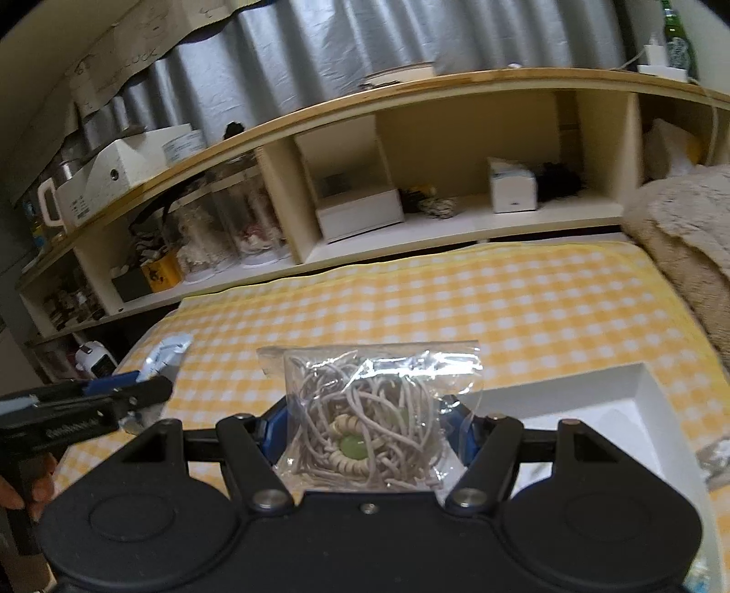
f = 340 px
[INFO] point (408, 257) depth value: 63.8 cm
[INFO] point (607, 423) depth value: 27.0 cm
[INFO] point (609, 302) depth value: 39.2 cm
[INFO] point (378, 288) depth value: 55.6 cm
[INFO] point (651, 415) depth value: 23.8 cm
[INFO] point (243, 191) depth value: 71.0 cm
